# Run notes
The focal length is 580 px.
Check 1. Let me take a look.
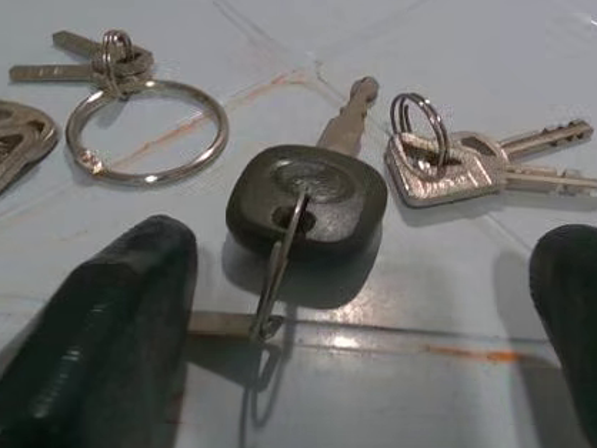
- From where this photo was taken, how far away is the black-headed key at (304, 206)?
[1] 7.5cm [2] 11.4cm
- 2
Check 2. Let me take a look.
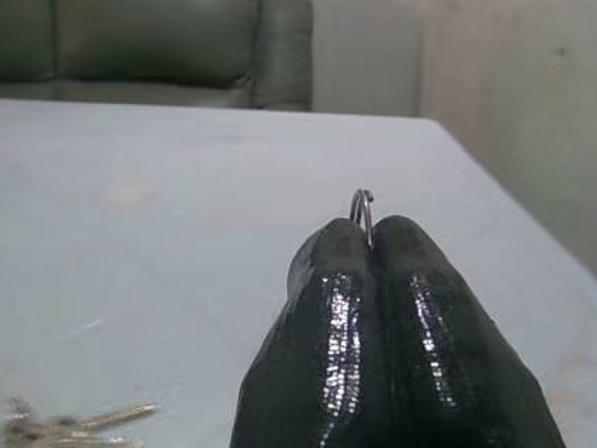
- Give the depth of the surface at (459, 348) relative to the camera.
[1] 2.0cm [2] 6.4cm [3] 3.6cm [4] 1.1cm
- 2
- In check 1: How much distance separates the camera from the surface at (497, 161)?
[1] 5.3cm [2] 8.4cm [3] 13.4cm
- 3
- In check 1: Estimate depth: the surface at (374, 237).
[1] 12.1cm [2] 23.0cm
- 1
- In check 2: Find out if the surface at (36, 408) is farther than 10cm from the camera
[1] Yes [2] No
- 1
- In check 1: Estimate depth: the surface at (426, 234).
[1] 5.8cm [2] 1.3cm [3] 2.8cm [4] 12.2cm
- 4
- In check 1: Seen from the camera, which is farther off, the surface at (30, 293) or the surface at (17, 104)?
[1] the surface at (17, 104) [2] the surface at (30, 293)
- 1
